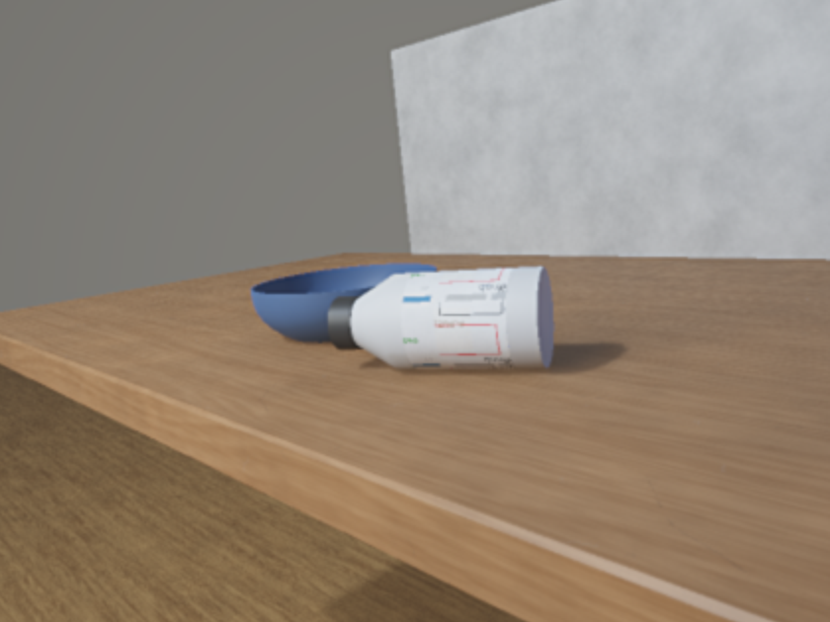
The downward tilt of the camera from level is 10 deg.
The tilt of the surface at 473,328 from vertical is 1 deg.
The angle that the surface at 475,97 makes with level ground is 90 deg.
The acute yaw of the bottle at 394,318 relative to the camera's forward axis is 69 deg.
